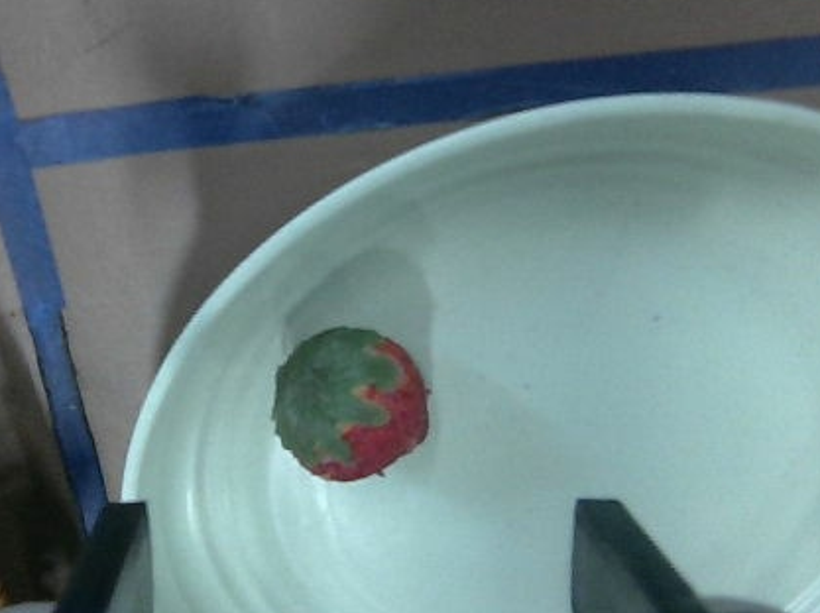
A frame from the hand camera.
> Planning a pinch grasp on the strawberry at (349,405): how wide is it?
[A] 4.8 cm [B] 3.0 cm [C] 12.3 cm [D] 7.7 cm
B
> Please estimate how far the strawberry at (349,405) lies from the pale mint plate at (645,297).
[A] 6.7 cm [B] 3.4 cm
A
